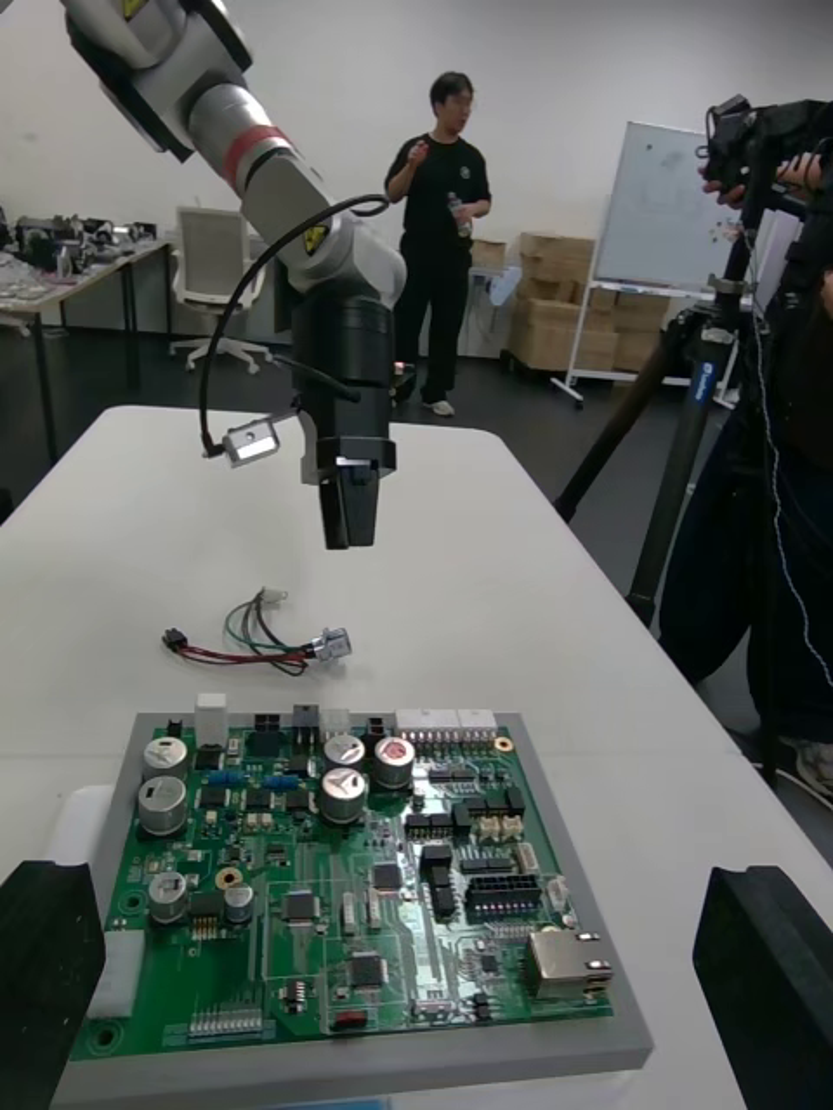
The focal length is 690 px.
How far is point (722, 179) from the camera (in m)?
1.033
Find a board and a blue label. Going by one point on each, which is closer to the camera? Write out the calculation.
Board: at (446, 895), depth ≈ 25.4 cm
Blue label: at (707, 372), depth ≈ 103.4 cm
Depths: 25.4 < 103.4
Answer: board
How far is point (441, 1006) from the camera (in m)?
0.222
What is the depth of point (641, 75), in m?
4.461
